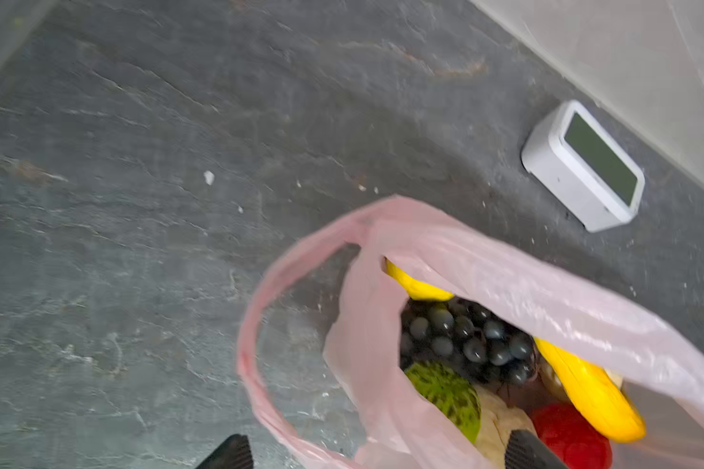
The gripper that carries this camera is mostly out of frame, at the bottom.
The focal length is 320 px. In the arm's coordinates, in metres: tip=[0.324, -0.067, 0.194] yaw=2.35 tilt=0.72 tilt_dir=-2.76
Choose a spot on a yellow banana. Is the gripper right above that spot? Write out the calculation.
Yellow banana: at (599, 400)
Going straight down, the gripper lands at: (305, 381)
Gap right in the picture ≈ 0.198 m
Gap up in the picture ≈ -0.010 m
Picture right, in the arm's axes = (cos(yaw), sin(yaw)) = (cos(2.35), sin(2.35)) = (-0.703, 0.711)
Picture up, in the arm's axes = (-sin(yaw), cos(yaw)) = (-0.711, -0.703)
Move = gap right · picture right + gap up · picture up = 0.198 · (-0.703, 0.711) + (-0.010) · (-0.711, -0.703) = (-0.132, 0.148) m
Target = tip + move = (0.324, -0.067) + (-0.132, 0.148) = (0.192, 0.081) m
Distance to move = √((-0.132)² + 0.148²) = 0.198 m
Lined up (within 0.02 m)? 0.198 ≥ 0.02, so no
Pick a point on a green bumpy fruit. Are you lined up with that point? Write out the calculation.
Green bumpy fruit: at (449, 392)
Going straight down, the gripper lands at: (305, 381)
Gap right in the picture ≈ 0.099 m
Gap up in the picture ≈ -0.005 m
Picture right, in the arm's axes = (cos(yaw), sin(yaw)) = (cos(2.35), sin(2.35)) = (-0.703, 0.711)
Picture up, in the arm's axes = (-sin(yaw), cos(yaw)) = (-0.711, -0.703)
Move = gap right · picture right + gap up · picture up = 0.099 · (-0.703, 0.711) + (-0.005) · (-0.711, -0.703) = (-0.066, 0.074) m
Target = tip + move = (0.324, -0.067) + (-0.066, 0.074) = (0.258, 0.007) m
Distance to move = √((-0.066)² + 0.074²) = 0.099 m
Lined up (within 0.02 m)? 0.099 ≥ 0.02, so no
